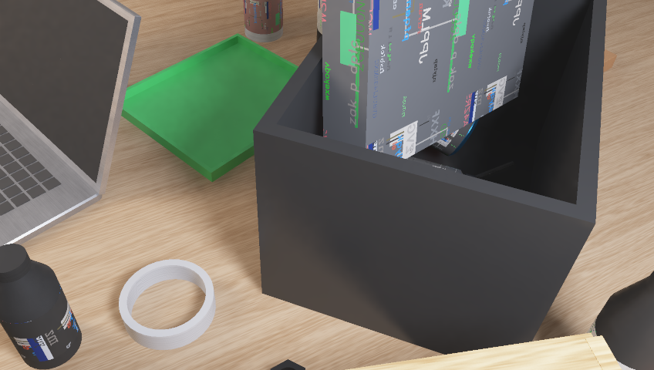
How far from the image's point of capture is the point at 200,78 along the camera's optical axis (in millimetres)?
887

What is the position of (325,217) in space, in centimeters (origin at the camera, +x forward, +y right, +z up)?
(50.9, -0.2, -2.8)

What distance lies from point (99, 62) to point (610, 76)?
29.73 inches

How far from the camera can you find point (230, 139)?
0.791 meters

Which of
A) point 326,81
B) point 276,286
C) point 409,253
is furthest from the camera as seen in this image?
point 276,286

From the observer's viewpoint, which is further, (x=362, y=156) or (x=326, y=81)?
(x=326, y=81)

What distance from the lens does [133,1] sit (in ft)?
3.436

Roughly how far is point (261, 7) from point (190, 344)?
555mm

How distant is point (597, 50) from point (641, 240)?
0.833 ft

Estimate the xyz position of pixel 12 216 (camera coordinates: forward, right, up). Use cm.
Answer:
(66.8, -35.1, -3.6)

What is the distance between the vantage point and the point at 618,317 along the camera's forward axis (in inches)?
17.58

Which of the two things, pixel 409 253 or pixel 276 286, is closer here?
pixel 409 253

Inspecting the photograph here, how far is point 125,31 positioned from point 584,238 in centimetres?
48.2

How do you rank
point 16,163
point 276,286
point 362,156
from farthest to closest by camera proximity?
point 16,163 → point 276,286 → point 362,156

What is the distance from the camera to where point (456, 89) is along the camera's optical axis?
0.621 meters

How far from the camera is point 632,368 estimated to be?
1.484 ft

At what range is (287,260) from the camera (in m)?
0.569

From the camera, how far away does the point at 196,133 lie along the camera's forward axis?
2.614 feet

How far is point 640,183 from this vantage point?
770mm

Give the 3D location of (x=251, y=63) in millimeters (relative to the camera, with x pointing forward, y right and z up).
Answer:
(920, -116, 187)

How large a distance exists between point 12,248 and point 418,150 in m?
0.380

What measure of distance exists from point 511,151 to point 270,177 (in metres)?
0.422
